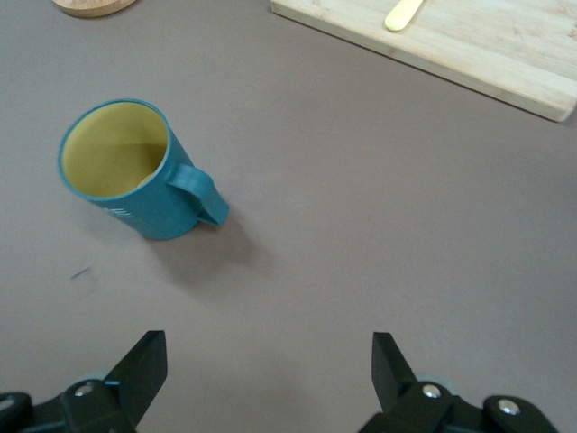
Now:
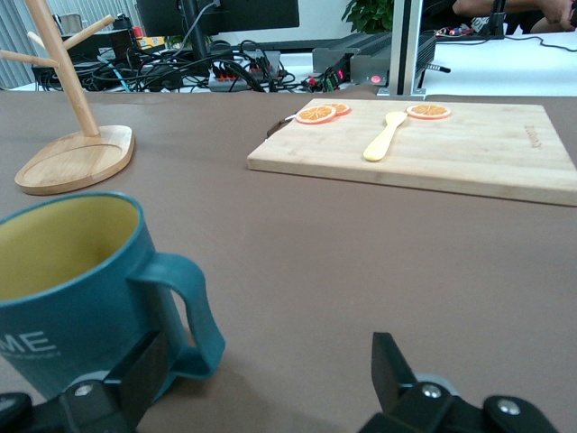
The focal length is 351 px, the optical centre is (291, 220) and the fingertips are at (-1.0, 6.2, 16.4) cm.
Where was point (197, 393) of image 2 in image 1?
[213, 230]
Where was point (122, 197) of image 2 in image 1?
[155, 108]
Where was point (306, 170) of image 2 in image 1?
[325, 27]
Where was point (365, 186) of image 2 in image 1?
[379, 58]
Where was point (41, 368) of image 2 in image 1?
[123, 219]
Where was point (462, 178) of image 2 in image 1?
[467, 72]
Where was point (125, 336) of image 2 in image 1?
[167, 208]
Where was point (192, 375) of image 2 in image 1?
[208, 222]
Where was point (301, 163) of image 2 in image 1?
[322, 19]
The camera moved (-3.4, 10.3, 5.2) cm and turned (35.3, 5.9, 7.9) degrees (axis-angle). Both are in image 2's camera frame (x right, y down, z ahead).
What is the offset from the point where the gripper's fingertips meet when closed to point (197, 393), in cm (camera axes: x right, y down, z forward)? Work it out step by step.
Match in image 1: (213, 230)
Lens distortion: small
Without the rotation = (213, 230) rotated by (-35.3, -5.9, -7.9) degrees = (167, 508)
Shift in y = 508 - 393 = 115 px
Pixels from centre = 508 - 220 = 288 px
Depth = (focal length * move down - pixels from centre * move ahead) / shift = (351 * 10.3 - 288 * 5.2) / 115 = (3615.3 - 1497.6) / 115 = 2117.7 / 115 = 18.4 cm
Right of the camera = (x - centre x) * depth / focal length = (197 - 291) * 18.4 / 351 = -4.9 cm
Down from the camera = (y - centre y) * depth / focal length = (393 - 220) * 18.4 / 351 = 9.1 cm
From the fingertips = (right, down, depth) - fingertips = (-4.9, 9.1, 18.4) - (-1.0, 6.2, 16.4) = (-3.9, 2.9, 2.0) cm
Between the fingers? no
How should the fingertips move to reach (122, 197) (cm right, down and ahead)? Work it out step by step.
Match in image 1: (155, 108)
Lens distortion: small
Without the rotation = (155, 108) rotated by (-35.3, -5.9, -7.9) degrees = (109, 355)
Shift in y = 355 - 197 = 158 px
Pixels from centre = 355 - 220 = 135 px
Depth = (focal length * move down - pixels from centre * move ahead) / shift = (351 * 10.3 - 135 * 5.2) / 158 = (3615.3 - 702) / 158 = 2913.3 / 158 = 18.4 cm
Right of the camera = (x - centre x) * depth / focal length = (122 - 291) * 18.4 / 351 = -8.9 cm
Down from the camera = (y - centre y) * depth / focal length = (197 - 220) * 18.4 / 351 = -1.2 cm
From the fingertips = (right, down, depth) - fingertips = (-8.9, -1.2, 18.4) - (-1.0, 6.2, 16.4) = (-7.9, -7.4, 2.0) cm
Between the fingers? no
